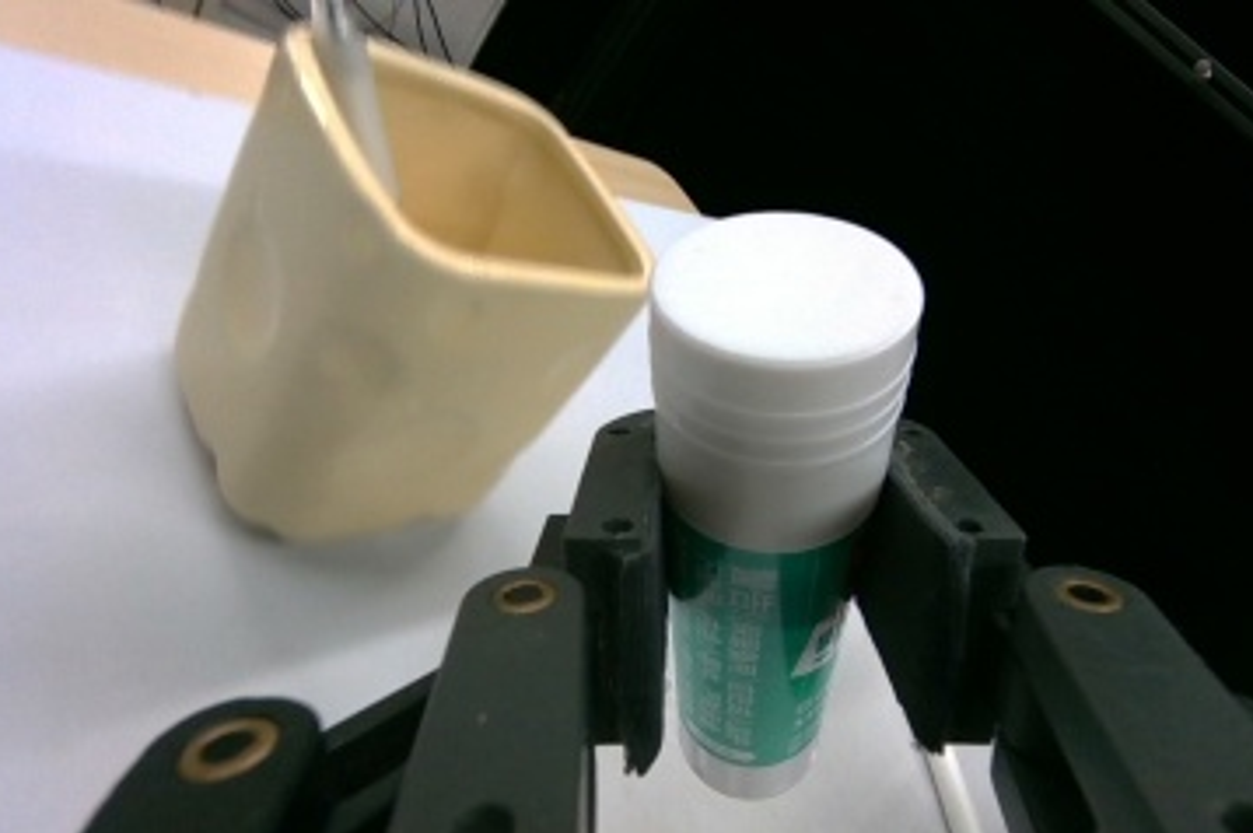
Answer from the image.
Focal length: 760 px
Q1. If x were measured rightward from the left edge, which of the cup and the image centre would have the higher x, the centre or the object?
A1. the centre

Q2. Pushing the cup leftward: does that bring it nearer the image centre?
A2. no

